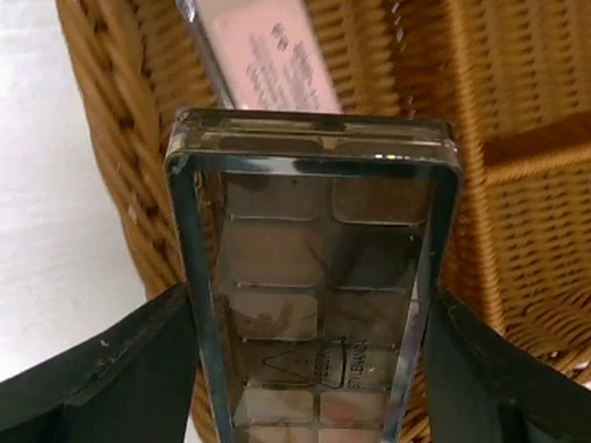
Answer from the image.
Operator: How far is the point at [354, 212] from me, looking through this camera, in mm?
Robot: 112 mm.
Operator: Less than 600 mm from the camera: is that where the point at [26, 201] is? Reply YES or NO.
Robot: YES.
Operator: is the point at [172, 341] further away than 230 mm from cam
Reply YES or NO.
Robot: NO.
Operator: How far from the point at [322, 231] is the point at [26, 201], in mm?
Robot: 167 mm.
